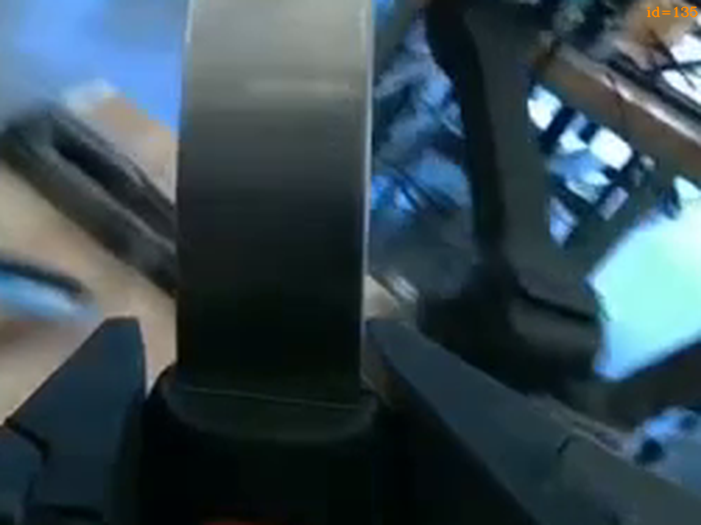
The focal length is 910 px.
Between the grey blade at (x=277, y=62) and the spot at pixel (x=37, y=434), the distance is 0.039 m.
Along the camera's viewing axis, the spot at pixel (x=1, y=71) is 2.336 m out.
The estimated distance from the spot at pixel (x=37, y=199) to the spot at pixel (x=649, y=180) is 1.430 m.
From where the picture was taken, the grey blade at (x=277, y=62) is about 0.081 m away.
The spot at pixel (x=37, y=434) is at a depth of 0.072 m.
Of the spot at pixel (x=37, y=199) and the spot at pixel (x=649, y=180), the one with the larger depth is the spot at pixel (x=649, y=180).
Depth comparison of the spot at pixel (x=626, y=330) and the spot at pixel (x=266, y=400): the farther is the spot at pixel (x=626, y=330).
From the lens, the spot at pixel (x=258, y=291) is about 0.084 m away.
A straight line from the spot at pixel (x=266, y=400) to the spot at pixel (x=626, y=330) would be 2.775 m long.
